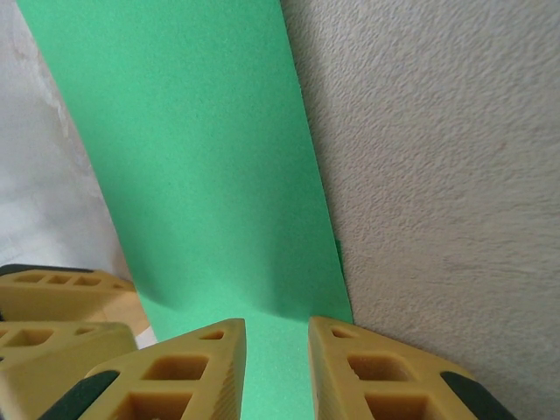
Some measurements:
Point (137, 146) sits 110mm from the camera.
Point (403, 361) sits 69mm from the camera.
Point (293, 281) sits 89mm from the camera.
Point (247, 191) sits 88mm from the camera.
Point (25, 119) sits 163mm from the camera.
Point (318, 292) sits 86mm from the camera.
